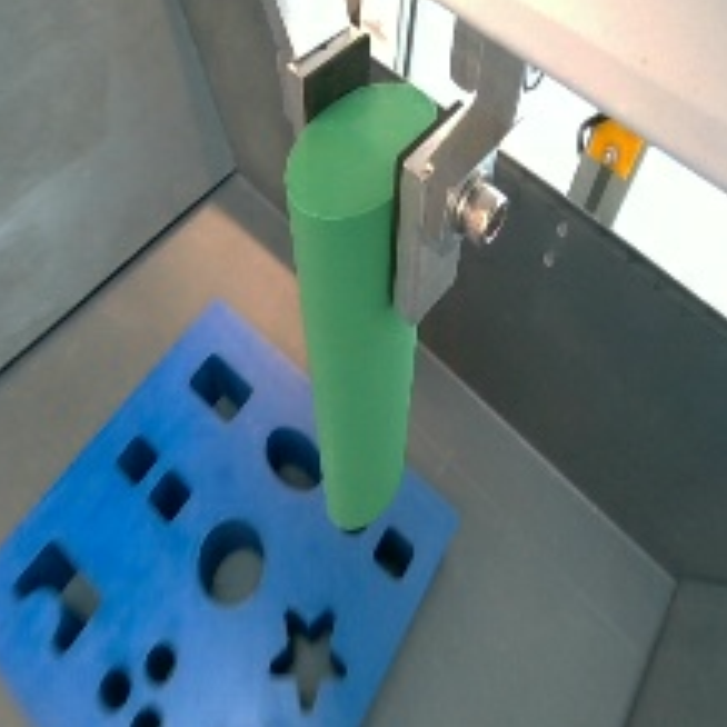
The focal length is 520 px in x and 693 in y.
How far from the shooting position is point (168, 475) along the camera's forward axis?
1.175ft

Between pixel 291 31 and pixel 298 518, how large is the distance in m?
0.265

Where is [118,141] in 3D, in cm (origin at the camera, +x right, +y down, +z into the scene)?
(-23.1, -15.7, 47.8)

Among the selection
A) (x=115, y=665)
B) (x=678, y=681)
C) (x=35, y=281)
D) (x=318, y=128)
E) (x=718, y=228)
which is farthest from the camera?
(x=35, y=281)

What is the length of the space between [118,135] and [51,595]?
1.036ft

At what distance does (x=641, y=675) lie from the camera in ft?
1.225

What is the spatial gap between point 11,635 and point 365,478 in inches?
9.87

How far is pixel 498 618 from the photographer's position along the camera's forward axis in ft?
1.252

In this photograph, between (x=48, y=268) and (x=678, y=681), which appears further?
(x=48, y=268)

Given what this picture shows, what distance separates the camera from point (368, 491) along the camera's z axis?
8.48 inches

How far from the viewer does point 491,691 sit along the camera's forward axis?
361 millimetres

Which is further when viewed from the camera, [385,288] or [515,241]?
[515,241]

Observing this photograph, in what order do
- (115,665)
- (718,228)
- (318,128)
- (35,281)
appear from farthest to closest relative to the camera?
(35,281) → (718,228) → (115,665) → (318,128)

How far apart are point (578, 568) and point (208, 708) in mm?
274

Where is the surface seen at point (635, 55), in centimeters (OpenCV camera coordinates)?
(3.4, -2.9, 6.5)

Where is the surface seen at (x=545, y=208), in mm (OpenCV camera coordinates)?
(127, -81, 363)

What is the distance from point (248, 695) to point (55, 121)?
39.6cm

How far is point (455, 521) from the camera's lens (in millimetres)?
357

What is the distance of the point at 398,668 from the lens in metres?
0.363

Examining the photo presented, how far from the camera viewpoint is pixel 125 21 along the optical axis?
47.9 cm

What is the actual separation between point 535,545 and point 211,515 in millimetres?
243

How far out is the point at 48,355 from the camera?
0.442m

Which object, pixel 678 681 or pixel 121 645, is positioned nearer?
pixel 121 645
